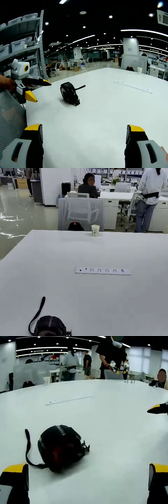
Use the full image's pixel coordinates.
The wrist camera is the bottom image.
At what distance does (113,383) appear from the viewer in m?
1.15

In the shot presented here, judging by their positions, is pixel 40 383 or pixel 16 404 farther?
pixel 40 383

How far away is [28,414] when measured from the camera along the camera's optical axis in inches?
16.83

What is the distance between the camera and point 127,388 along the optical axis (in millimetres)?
977

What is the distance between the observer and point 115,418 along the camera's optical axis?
0.42 metres

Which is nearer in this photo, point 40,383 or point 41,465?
point 41,465

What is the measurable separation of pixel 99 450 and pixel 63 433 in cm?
12.6

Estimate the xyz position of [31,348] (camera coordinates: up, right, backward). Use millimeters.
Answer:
(4152, -3200, -4523)

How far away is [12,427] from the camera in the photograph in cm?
33.3

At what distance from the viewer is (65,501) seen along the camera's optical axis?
0.15m

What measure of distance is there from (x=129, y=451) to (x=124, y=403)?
38.7 cm

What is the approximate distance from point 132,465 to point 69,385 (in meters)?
0.90

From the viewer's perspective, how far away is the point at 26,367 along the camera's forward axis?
3.129 ft

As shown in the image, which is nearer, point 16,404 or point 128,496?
point 128,496

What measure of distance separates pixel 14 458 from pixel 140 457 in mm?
336

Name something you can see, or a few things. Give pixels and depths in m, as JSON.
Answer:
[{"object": "black tape measure", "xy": [60, 447], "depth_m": 0.173}]

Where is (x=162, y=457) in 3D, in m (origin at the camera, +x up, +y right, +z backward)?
(-0.109, 0.219, -0.220)

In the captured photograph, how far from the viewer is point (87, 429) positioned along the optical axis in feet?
1.13
